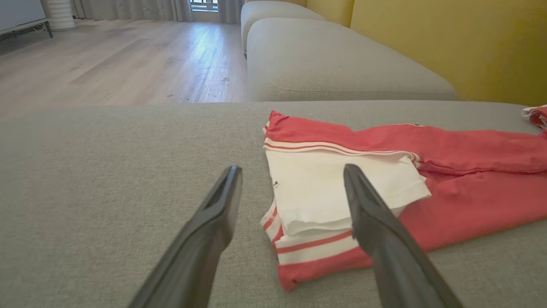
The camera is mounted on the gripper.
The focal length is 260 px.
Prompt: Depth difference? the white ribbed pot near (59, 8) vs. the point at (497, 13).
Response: The gap is 184.9 centimeters.

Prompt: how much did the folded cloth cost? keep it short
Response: can't tell from the photo

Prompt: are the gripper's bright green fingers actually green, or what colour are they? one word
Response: black

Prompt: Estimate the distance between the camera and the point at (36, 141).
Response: It's roughly 31.9 centimeters from the lens.

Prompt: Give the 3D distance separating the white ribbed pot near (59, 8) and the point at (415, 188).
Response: It comes to 339.1 centimeters.

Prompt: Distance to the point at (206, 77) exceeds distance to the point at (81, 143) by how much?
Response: Around 129.8 centimeters, I think.

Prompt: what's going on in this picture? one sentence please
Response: a gripper is reaching toward a folded red and white piece of fabric lying on a grey upholstered surface, with a wooden floor behind it.

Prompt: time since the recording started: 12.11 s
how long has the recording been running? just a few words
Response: 12.11 s

